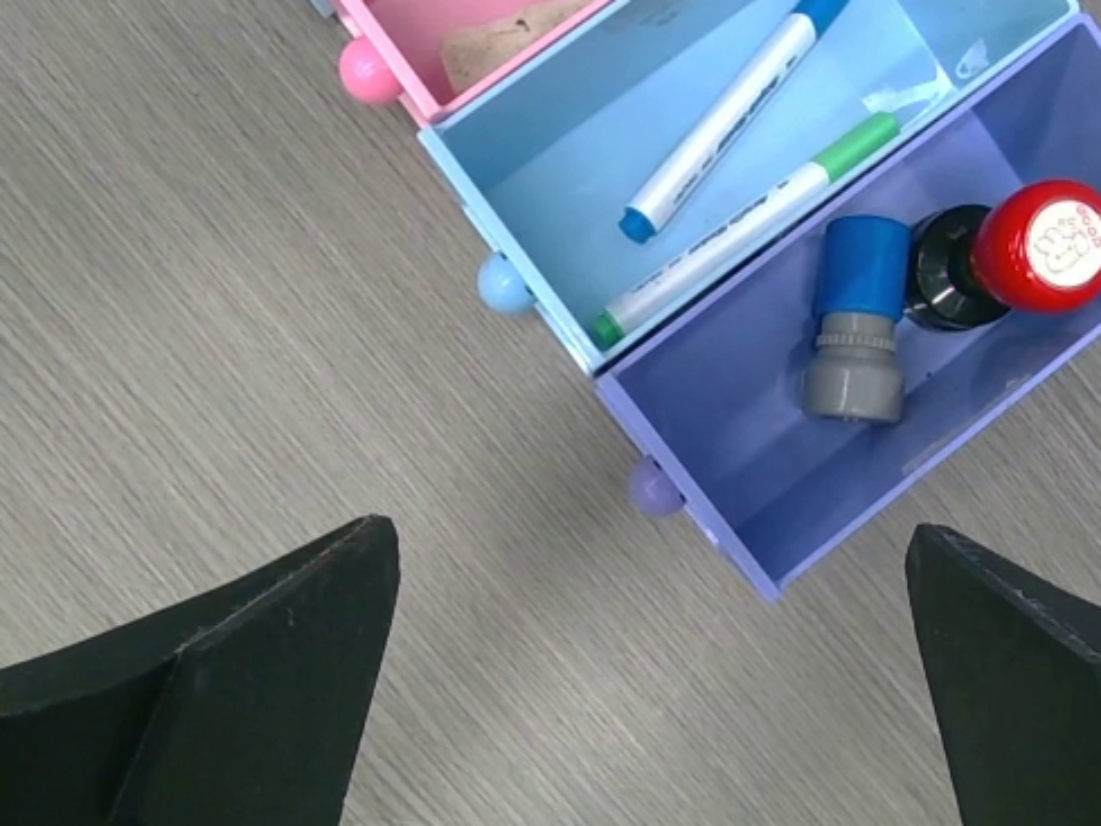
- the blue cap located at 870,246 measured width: 0.027 meters.
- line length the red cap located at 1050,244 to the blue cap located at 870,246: 0.059 meters.
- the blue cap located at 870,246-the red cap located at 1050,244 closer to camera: The red cap.
